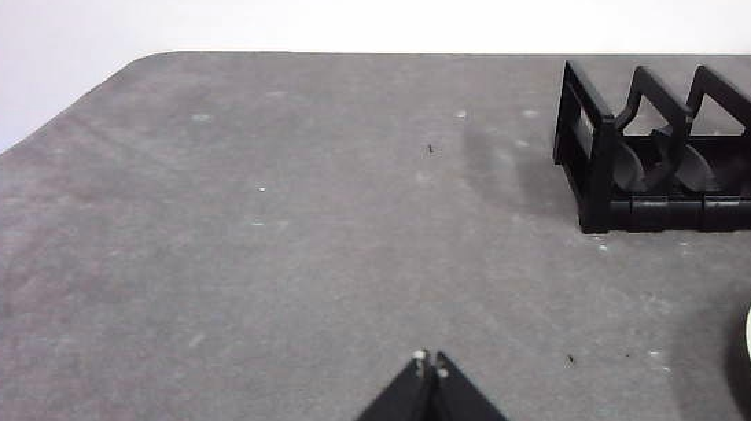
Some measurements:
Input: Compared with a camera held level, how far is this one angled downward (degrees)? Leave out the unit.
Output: 30
